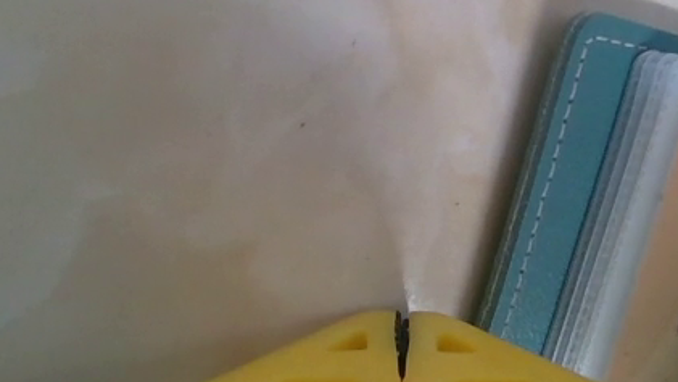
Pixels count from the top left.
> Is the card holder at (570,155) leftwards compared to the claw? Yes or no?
No.
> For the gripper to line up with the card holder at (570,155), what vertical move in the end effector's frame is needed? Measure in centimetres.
2.7 centimeters up.
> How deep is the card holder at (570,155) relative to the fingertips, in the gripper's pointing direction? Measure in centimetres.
About 0.9 centimeters.
